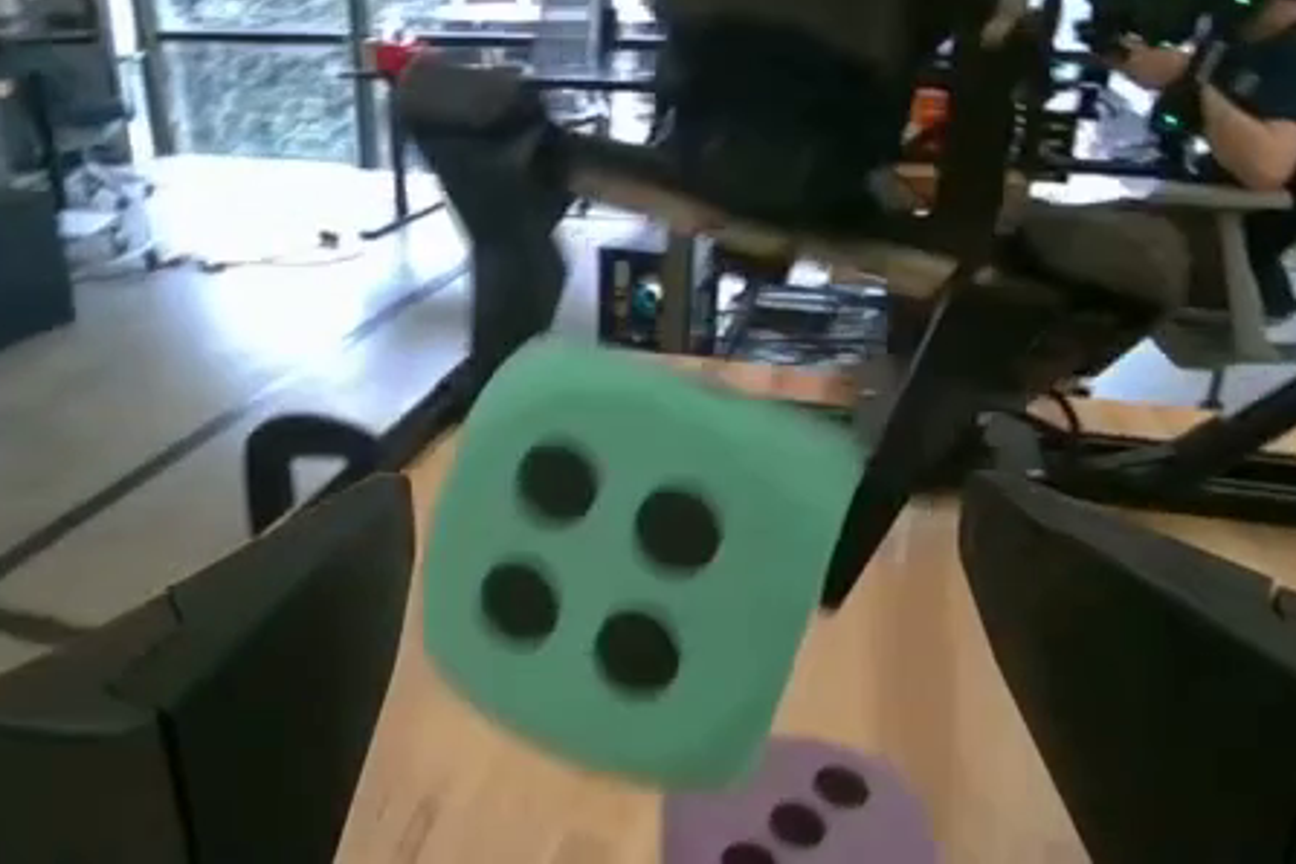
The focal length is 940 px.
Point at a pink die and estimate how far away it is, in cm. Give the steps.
Position in the image: (824, 807)
Endpoints: (665, 801), (917, 801)
Span in pixels = 917 - 665 = 252 px
True span ≈ 7.6 cm
Depth = focal length * true span / span in pixels = 940 * 7.6 / 252 = 28.3 cm
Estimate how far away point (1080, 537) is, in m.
0.086
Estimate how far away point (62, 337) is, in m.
3.385
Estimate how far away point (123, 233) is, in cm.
443.9
